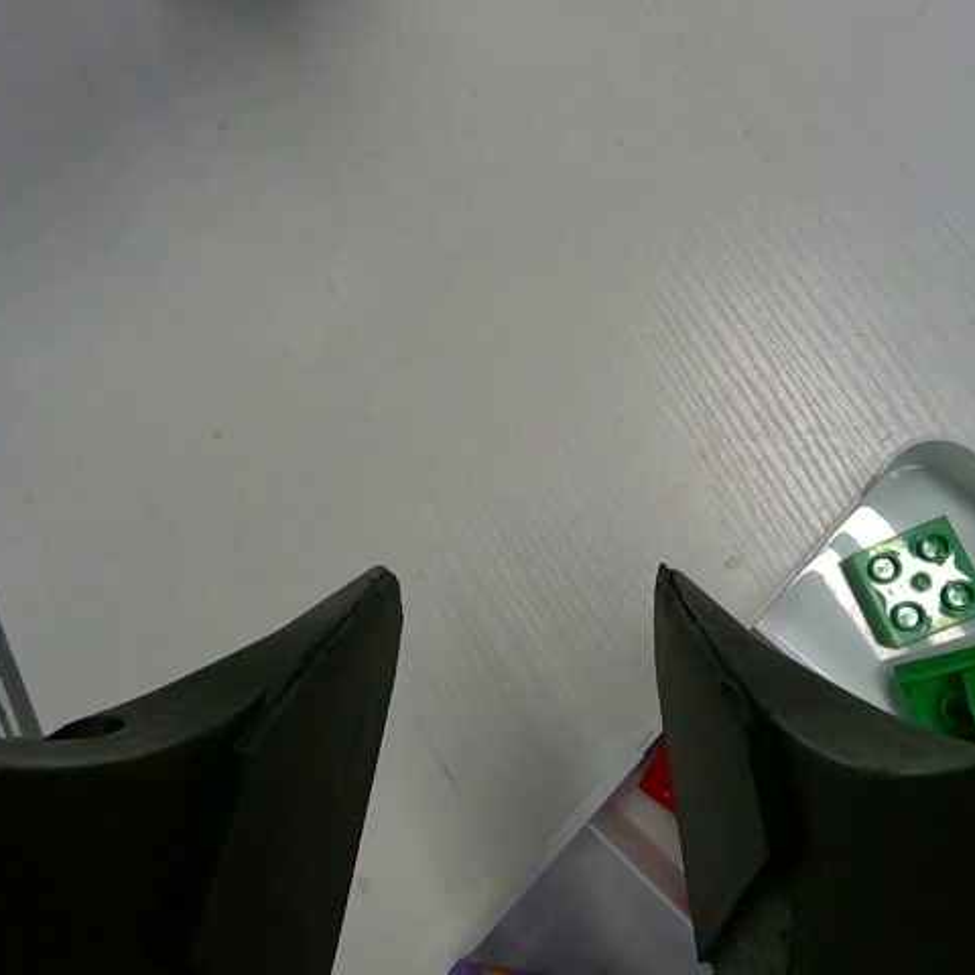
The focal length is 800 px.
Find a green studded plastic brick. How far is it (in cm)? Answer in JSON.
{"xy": [917, 588], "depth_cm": 25.2}
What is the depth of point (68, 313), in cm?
36.8
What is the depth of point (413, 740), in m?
0.298
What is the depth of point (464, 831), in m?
0.288
